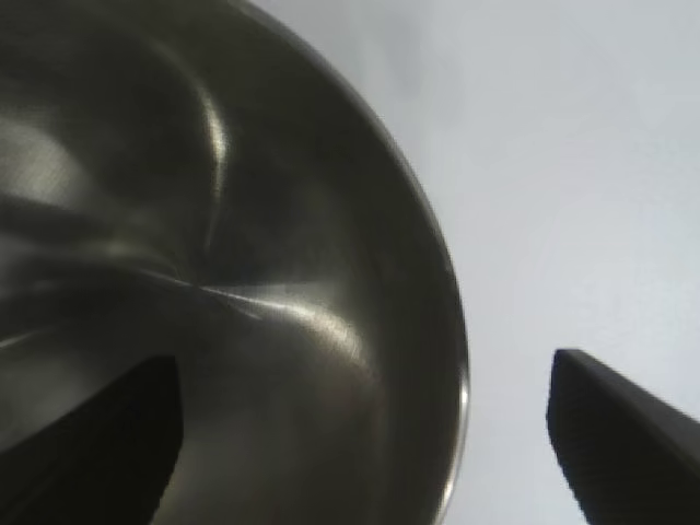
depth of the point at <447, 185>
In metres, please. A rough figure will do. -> Close to 0.24 metres.
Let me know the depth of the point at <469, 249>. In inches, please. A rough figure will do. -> The point at <469, 249> sits about 9 inches away.
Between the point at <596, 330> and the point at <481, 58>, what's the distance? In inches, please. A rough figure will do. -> Looks like 5 inches.
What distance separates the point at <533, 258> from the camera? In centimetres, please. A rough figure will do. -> Roughly 24 centimetres from the viewpoint.
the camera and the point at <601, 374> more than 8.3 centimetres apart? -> Yes.
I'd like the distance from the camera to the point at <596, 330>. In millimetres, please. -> It's about 241 millimetres away.
